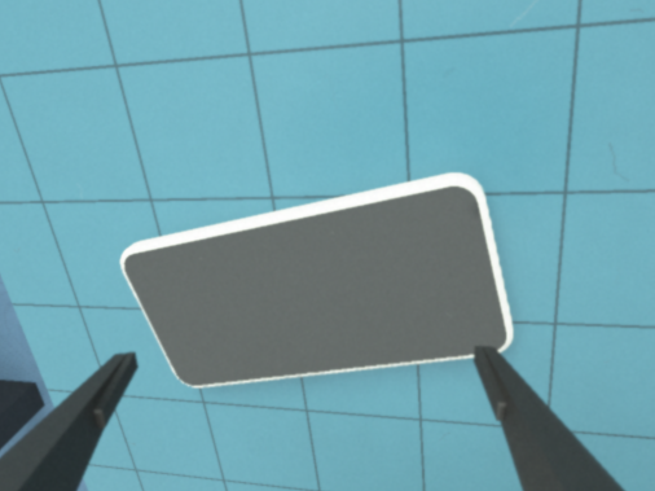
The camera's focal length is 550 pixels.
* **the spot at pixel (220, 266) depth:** 22.5cm
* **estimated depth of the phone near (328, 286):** 21.7cm
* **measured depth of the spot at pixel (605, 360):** 21.1cm
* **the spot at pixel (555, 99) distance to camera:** 17.5cm
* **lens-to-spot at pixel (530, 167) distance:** 18.6cm
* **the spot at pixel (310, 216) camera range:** 20.5cm
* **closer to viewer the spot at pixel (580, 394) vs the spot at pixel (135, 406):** the spot at pixel (580, 394)
